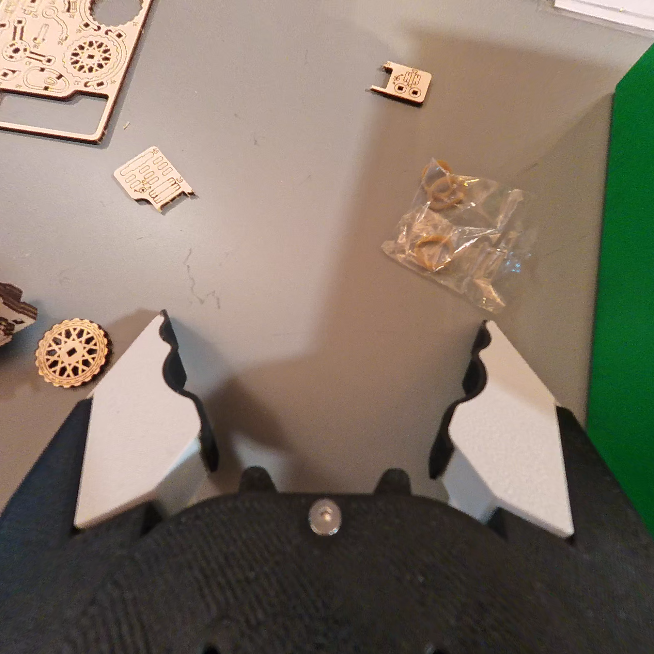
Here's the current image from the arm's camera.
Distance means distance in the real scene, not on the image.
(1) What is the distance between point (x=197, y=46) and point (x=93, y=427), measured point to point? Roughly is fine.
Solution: 23 cm
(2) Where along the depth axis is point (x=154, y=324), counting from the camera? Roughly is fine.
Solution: 11 cm
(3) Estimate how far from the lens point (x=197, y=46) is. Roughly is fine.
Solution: 17 cm
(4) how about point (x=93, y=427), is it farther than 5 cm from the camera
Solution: yes
